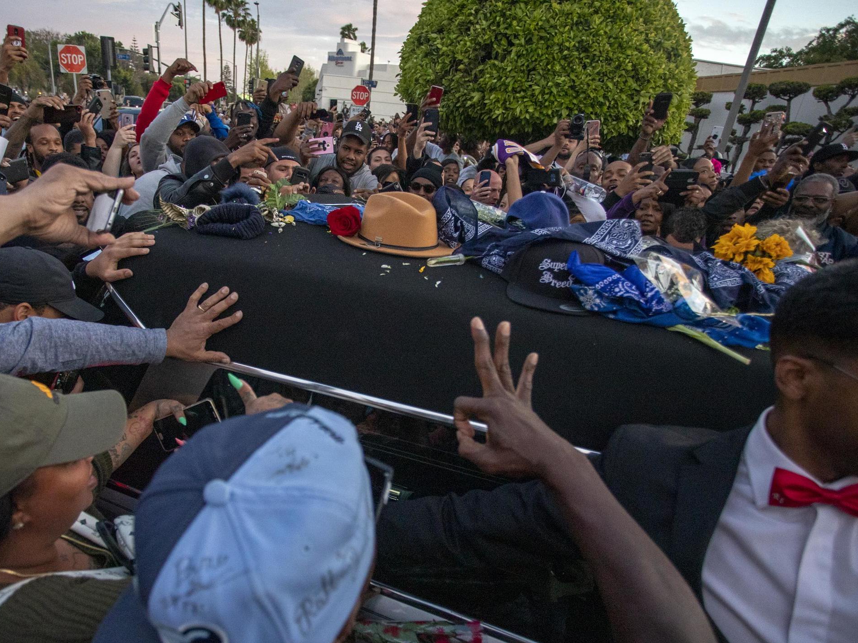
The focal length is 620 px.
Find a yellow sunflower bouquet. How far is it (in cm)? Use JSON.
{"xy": [753, 251], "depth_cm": 147.9}
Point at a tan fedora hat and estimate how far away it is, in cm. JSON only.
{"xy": [399, 226], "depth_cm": 144.7}
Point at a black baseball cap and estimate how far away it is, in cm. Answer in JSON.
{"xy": [31, 282], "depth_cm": 142.0}
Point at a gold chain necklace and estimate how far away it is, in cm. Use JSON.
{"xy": [3, 571], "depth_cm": 91.1}
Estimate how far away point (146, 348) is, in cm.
131.6
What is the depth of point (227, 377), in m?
1.380
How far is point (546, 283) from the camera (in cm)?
125.6
